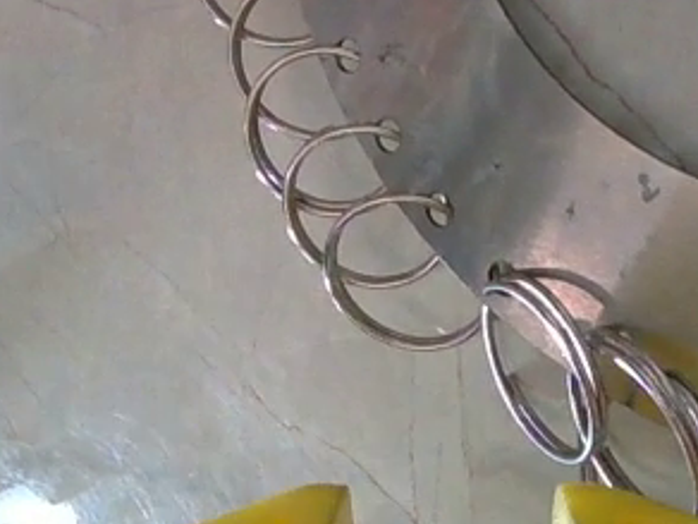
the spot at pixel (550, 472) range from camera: 11.8 centimetres
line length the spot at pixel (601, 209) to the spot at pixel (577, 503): 3.5 centimetres
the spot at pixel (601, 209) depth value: 10.4 centimetres
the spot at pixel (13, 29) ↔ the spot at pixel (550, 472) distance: 13.0 centimetres
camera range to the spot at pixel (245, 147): 14.4 centimetres
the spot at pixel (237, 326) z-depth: 15.5 centimetres
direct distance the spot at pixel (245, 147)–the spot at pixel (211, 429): 5.1 centimetres
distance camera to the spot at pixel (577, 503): 8.4 centimetres
